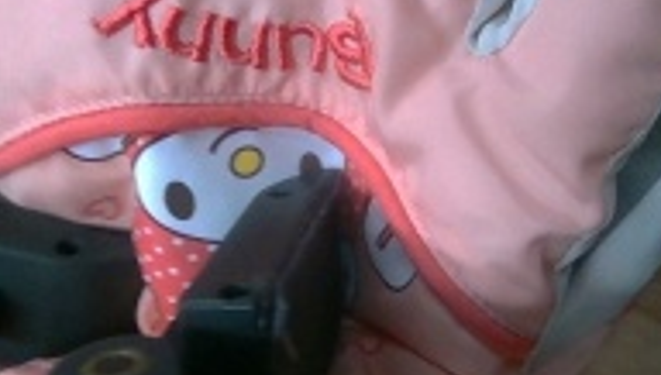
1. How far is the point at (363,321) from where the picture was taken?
Approx. 0.099 m
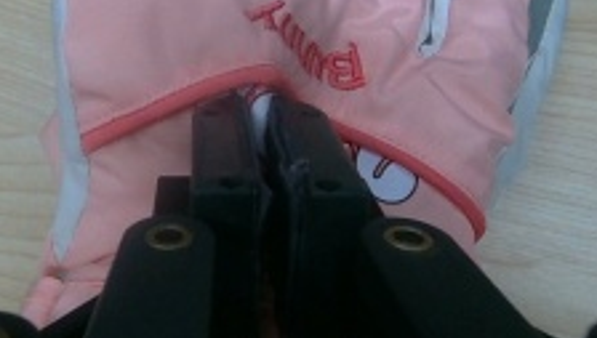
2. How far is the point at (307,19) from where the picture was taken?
Approx. 0.127 m
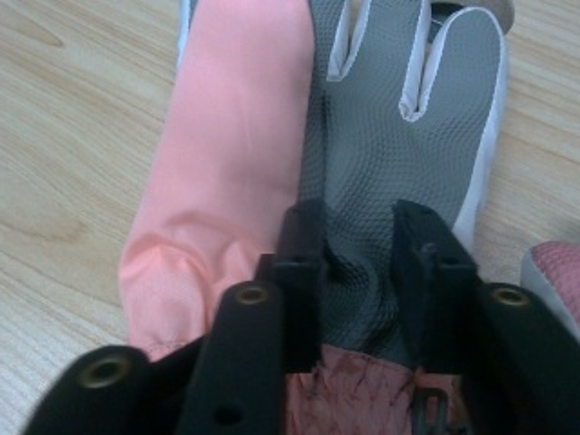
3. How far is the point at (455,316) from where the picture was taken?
Approx. 0.072 m
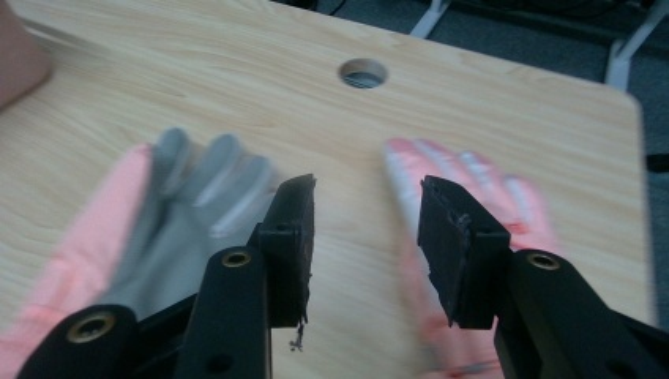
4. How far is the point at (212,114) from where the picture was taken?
Approx. 0.309 m
